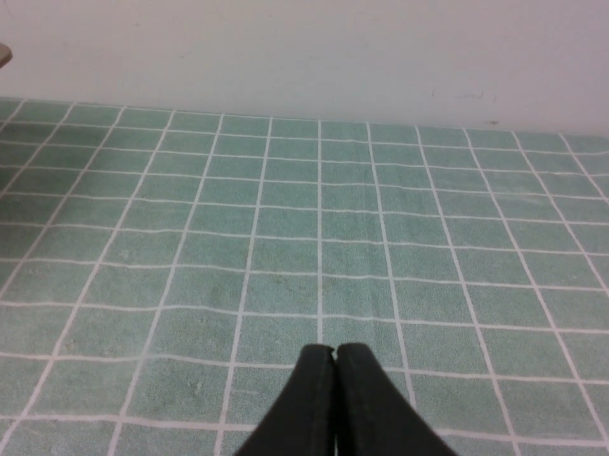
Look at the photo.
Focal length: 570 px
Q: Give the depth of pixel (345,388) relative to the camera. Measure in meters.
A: 0.097
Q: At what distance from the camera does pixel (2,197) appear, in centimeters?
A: 44.2
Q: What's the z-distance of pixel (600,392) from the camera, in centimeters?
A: 31.7
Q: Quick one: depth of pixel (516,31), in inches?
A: 21.3
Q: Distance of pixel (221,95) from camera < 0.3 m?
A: no
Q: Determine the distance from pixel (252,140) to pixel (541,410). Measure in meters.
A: 0.349
